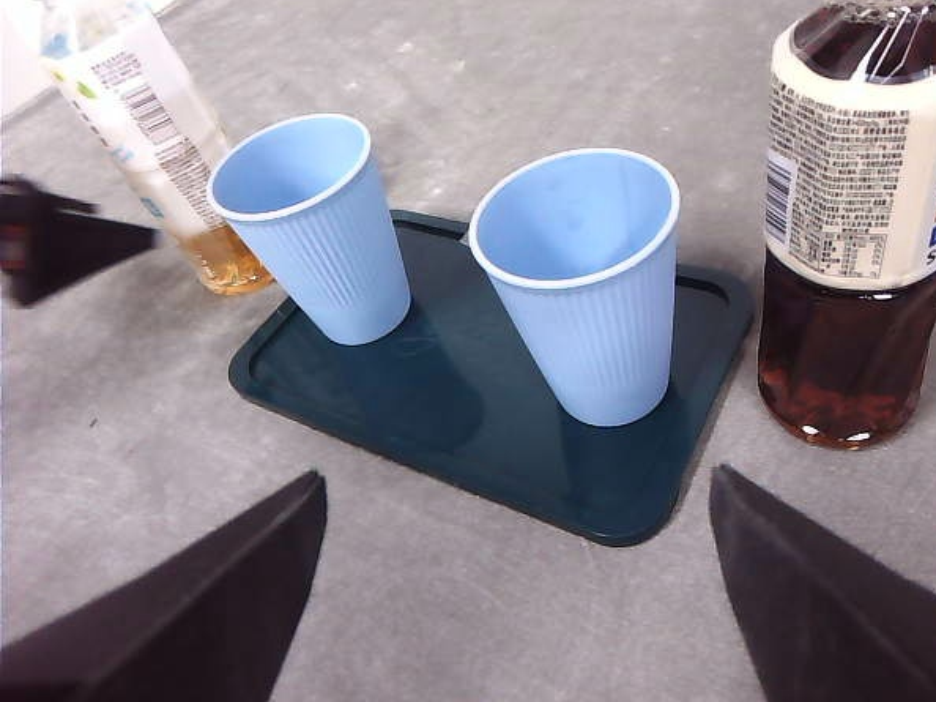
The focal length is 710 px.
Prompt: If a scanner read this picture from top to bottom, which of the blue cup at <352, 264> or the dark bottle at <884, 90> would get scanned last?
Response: the blue cup

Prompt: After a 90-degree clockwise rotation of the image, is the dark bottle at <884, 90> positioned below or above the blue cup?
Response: below

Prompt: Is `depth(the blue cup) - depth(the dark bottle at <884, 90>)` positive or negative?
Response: positive

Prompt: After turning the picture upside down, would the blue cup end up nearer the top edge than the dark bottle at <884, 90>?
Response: yes

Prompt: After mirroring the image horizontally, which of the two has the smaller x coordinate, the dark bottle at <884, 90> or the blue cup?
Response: the dark bottle

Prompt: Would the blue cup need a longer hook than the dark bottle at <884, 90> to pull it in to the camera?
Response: yes

